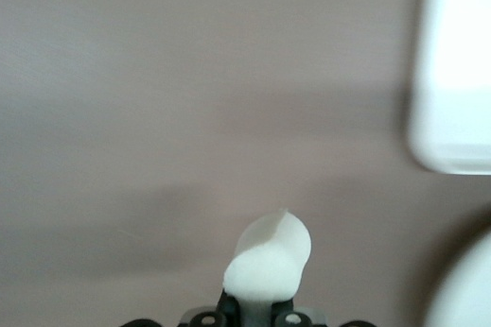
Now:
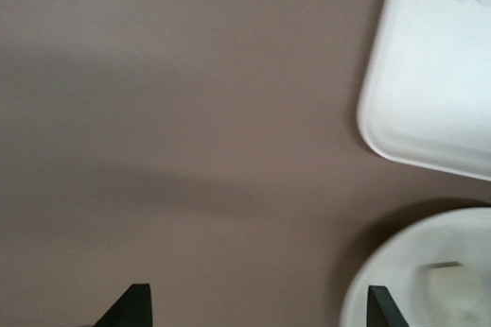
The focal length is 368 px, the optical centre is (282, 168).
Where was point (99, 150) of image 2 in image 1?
[129, 226]
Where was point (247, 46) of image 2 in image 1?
[282, 79]
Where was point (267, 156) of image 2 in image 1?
[319, 193]
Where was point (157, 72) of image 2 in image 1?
[184, 125]
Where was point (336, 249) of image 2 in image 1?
[402, 273]
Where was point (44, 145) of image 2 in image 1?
[60, 233]
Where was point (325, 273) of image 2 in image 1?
[395, 300]
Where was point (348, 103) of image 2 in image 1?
[395, 120]
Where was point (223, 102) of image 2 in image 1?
[264, 144]
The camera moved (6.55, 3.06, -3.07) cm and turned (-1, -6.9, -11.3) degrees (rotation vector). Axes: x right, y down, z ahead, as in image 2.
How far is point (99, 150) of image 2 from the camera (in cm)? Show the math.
Same point in image 1: (129, 226)
Lens distortion: small
Corrected for the turn = (129, 226) rotated by (1, 6.9, 11.3) degrees = (171, 192)
Disparity in x = 171 - 99 = 72 px
Pixels from centre = 171 - 282 = -111 px
Depth = (focal length * move right - pixels from centre * move ahead) / disparity = (368 * 6.55 - (-111) * (-3.07)) / 72 = (2410.4 - 340.77) / 72 = 2069.63 / 72 = 28.7 cm
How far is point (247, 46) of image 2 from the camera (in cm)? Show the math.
Same point in image 1: (282, 79)
Lens distortion: small
Corrected for the turn = (282, 79) rotated by (1, 6.9, 11.3) degrees = (345, 77)
Disparity in x = 345 - 247 = 98 px
Pixels from centre = 345 - 282 = 63 px
Depth = (focal length * move right - pixels from centre * move ahead) / disparity = (368 * 6.55 - 63 * (-3.07)) / 98 = (2410.4 - (-193.41)) / 98 = 2603.81 / 98 = 26.6 cm
